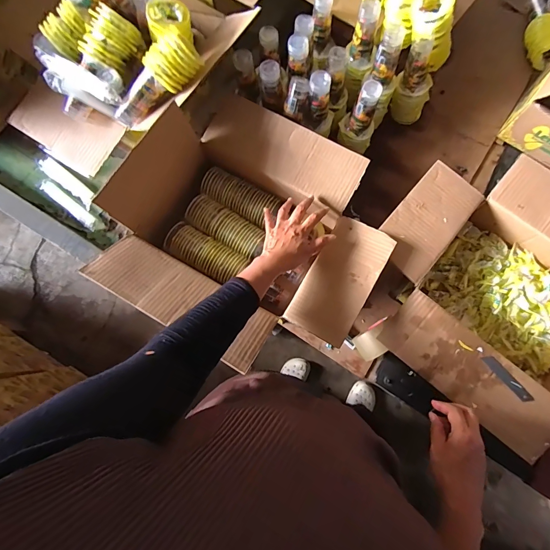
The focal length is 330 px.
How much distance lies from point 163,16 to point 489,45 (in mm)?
831

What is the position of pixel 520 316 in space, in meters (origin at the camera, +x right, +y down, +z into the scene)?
(0.492, 0.081, 0.628)

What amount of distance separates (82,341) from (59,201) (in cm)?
87.9

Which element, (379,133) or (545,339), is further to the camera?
(379,133)

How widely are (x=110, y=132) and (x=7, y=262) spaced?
3.813ft

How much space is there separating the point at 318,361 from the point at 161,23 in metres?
1.183

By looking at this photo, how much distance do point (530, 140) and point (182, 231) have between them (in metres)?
0.824

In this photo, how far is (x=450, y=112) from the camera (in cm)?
78.9

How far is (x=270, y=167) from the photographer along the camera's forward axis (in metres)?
0.658

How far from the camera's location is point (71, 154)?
0.700m

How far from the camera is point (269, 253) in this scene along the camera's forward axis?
21.52 inches

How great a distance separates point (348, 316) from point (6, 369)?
1046 mm

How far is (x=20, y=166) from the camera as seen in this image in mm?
792

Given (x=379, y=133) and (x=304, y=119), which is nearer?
(x=304, y=119)

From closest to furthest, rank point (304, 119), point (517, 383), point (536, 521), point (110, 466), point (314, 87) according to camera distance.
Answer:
point (110, 466) → point (517, 383) → point (314, 87) → point (304, 119) → point (536, 521)

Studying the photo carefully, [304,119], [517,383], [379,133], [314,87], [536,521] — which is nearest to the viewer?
[517,383]

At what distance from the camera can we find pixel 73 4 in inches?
23.94

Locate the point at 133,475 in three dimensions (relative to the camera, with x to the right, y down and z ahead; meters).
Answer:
(-0.098, 0.139, 0.245)

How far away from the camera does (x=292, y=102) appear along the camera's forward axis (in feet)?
2.149

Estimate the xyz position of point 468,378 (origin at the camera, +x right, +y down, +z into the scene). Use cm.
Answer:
(34.7, 18.3, 57.2)

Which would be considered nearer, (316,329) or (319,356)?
(316,329)

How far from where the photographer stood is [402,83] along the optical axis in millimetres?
706

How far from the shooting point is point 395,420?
4.177 ft
